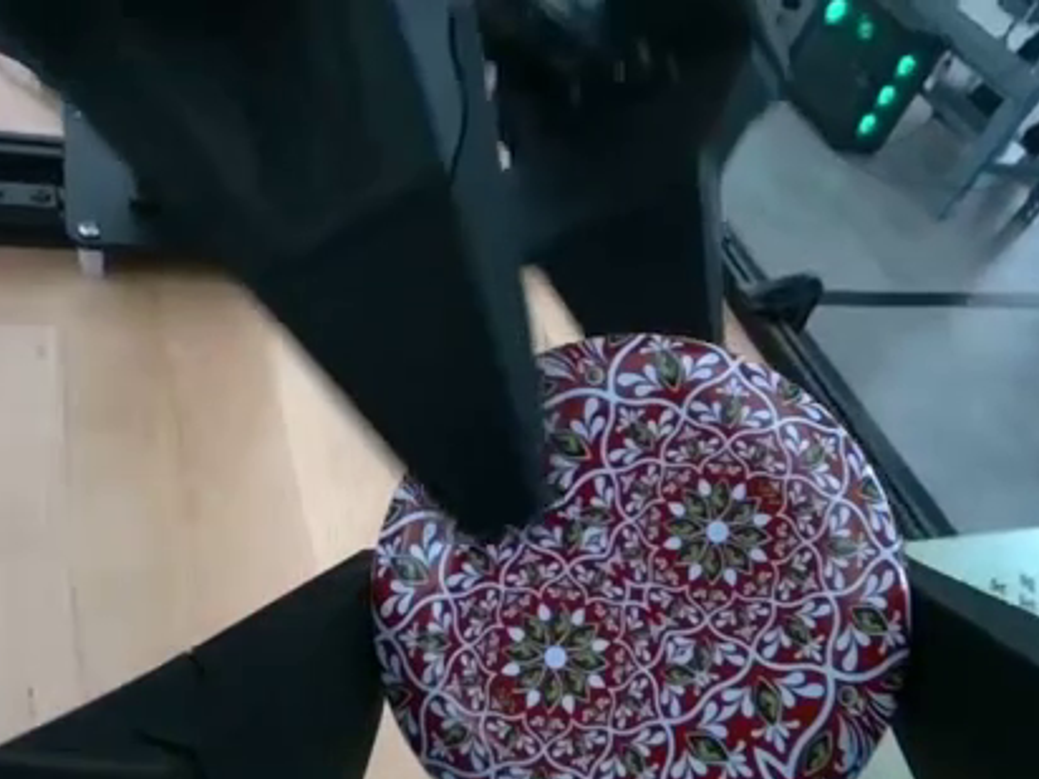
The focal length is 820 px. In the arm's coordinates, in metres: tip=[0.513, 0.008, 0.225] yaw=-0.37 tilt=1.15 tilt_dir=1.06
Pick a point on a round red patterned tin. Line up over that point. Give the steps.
Round red patterned tin: pixel (641, 583)
Spot straight below the gripper: (639, 588)
Offset right in the picture ≈ -0.004 m
Offset up in the picture ≈ -0.008 m
Picture right, in the arm's axes = (cos(yaw), sin(yaw)) = (cos(-0.37), sin(-0.37)) = (0.932, -0.362)
Picture up, in the arm's axes = (-sin(yaw), cos(yaw)) = (0.362, 0.932)
Move = offset right × picture right + offset up × picture up = -0.004 × (0.932, -0.362) + (-0.008) × (0.362, 0.932) = (-0.007, -0.006) m
Target = tip + move = (0.513, 0.008) + (-0.007, -0.006) = (0.506, 0.002) m
Distance to move = √((-0.007)² + (-0.006)²) = 0.009 m
Lined up already (within 0.02 m)? 0.009 < 0.02, so yes
